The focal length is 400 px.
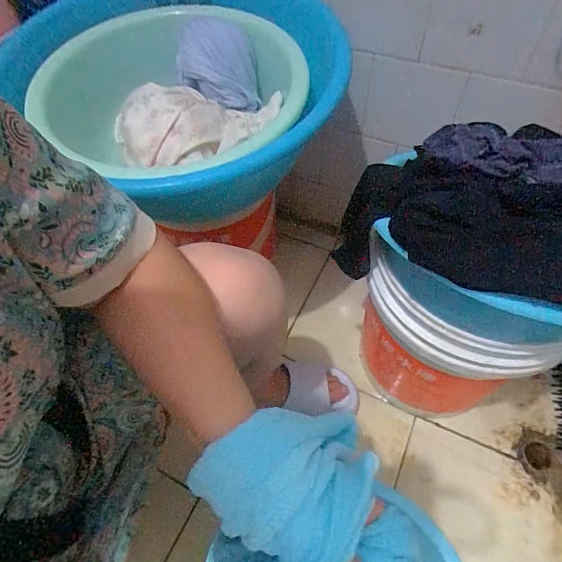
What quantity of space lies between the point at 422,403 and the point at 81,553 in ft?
1.833

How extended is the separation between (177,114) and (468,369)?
0.501 metres

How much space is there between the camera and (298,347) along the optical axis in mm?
865

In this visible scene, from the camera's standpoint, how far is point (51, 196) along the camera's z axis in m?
0.245

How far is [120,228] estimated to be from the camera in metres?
0.296

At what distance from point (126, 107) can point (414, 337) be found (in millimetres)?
519

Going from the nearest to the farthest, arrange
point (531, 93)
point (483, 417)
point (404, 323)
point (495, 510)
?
point (404, 323) → point (531, 93) → point (495, 510) → point (483, 417)

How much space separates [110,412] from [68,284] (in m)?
0.173

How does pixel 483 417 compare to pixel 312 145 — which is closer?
pixel 312 145

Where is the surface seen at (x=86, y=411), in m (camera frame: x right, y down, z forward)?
(-0.186, 0.126, 0.379)

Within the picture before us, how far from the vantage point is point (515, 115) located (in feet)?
2.018

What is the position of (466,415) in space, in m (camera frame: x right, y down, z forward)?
(0.353, 0.255, 0.751)

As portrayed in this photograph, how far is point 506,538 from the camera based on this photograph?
64.8 centimetres

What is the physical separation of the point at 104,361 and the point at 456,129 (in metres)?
0.477

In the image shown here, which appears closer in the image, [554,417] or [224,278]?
[224,278]

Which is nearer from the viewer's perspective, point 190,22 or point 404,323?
point 404,323

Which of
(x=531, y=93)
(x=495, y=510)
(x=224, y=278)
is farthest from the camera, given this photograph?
(x=495, y=510)

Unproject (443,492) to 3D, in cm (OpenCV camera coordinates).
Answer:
(28.5, 37.2, 69.4)

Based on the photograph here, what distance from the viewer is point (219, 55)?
1.913ft

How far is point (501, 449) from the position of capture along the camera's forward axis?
0.721m

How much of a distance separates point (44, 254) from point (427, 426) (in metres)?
0.710

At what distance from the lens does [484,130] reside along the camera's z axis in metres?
0.476

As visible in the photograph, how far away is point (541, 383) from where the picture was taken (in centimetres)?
75.9
